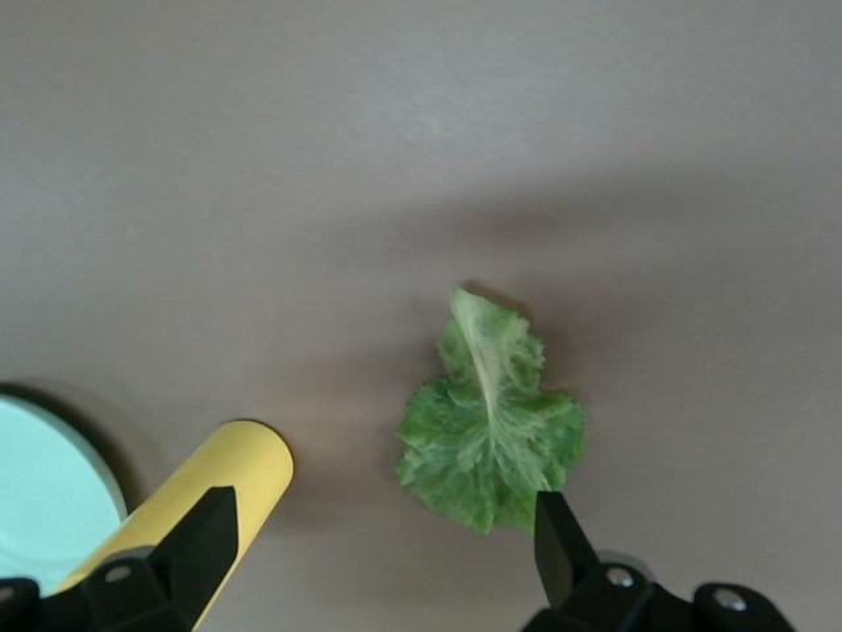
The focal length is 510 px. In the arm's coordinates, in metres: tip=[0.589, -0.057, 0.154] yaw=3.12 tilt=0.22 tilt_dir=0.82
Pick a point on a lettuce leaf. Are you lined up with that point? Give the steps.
Lettuce leaf: at (490, 429)
Spot straight below the gripper: (439, 347)
Gap right in the picture ≈ 0.032 m
Gap up in the picture ≈ -0.047 m
Picture right, in the arm's axes = (cos(yaw), sin(yaw)) = (cos(3.12), sin(3.12)) = (-1.000, 0.022)
Picture up, in the arm's axes = (-sin(yaw), cos(yaw)) = (-0.022, -1.000)
Move = gap right × picture right + gap up × picture up = 0.032 × (-1.000, 0.022) + (-0.047) × (-0.022, -1.000) = (-0.031, 0.048) m
Target = tip + move = (0.589, -0.057) + (-0.031, 0.048) = (0.558, -0.009) m
Length of the move = √((-0.031)² + 0.048²) = 0.057 m
Lined up (within 0.02 m)? 0.057 ≥ 0.02, so no
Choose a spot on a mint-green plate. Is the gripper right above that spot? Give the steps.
Mint-green plate: at (40, 489)
Spot straight below the gripper: (439, 347)
Gap right in the picture ≈ -0.312 m
Gap up in the picture ≈ -0.128 m
Picture right, in the arm's axes = (cos(yaw), sin(yaw)) = (cos(3.12), sin(3.12)) = (-1.000, 0.022)
Picture up, in the arm's axes = (-sin(yaw), cos(yaw)) = (-0.022, -1.000)
Move = gap right × picture right + gap up × picture up = -0.312 × (-1.000, 0.022) + (-0.128) × (-0.022, -1.000) = (0.315, 0.121) m
Target = tip + move = (0.589, -0.057) + (0.315, 0.121) = (0.904, 0.064) m
Length of the move = √(0.315² + 0.121²) = 0.337 m
Lined up (within 0.02 m)? 0.337 ≥ 0.02, so no
